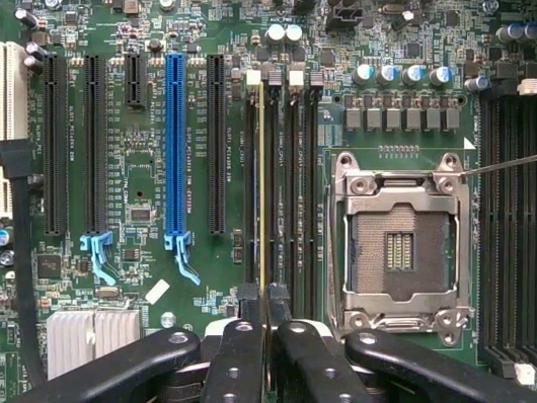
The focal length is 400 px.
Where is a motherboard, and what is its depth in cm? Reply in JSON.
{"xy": [231, 134], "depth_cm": 20.7}
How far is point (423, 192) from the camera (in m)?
0.204
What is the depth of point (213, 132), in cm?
20.3
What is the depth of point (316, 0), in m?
0.206
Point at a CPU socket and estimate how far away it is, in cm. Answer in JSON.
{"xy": [399, 225], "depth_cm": 20.7}
